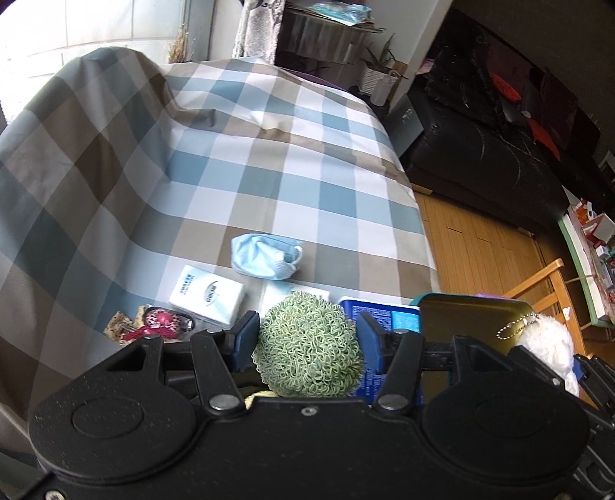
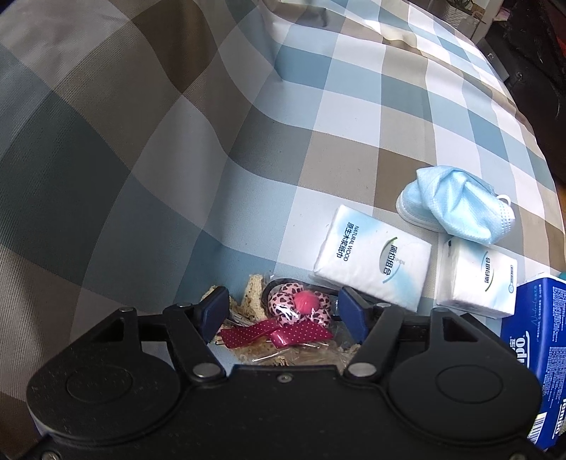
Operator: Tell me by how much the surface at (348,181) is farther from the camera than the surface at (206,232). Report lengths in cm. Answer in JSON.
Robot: {"value_cm": 4.1}
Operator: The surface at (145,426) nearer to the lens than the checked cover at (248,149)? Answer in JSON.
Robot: {"value": true}
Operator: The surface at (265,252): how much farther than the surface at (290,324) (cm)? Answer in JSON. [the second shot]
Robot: {"value_cm": 4.2}
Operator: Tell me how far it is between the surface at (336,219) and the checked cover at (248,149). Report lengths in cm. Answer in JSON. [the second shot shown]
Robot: {"value_cm": 9.6}
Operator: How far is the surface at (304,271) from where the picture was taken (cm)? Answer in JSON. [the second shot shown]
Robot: {"value_cm": 18.4}
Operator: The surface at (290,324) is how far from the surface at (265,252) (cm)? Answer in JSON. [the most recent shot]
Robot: {"value_cm": 5.9}
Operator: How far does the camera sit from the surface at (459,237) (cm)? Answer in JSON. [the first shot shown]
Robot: {"value_cm": 111.2}
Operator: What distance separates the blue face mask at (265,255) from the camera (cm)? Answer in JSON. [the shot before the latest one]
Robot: {"value_cm": 29.7}
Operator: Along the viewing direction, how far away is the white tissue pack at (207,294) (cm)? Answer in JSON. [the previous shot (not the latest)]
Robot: {"value_cm": 29.4}
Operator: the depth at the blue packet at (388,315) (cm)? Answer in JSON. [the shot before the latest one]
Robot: {"value_cm": 29.8}
